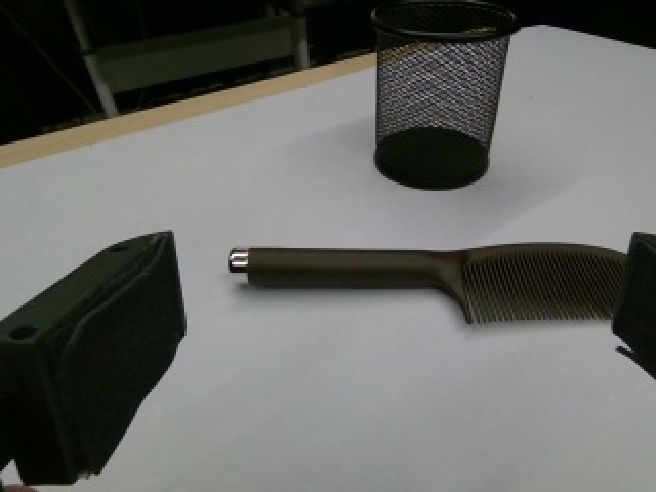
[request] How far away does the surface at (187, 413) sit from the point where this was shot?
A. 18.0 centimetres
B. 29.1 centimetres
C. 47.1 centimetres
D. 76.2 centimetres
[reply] A
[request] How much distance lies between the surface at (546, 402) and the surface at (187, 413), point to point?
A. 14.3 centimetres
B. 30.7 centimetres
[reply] A
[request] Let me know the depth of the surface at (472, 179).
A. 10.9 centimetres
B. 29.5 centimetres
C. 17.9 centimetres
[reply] B
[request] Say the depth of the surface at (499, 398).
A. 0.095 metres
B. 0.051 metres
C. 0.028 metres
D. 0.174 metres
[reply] D
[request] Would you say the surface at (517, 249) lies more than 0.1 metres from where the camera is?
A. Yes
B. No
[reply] A
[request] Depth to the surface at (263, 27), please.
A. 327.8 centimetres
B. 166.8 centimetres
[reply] B
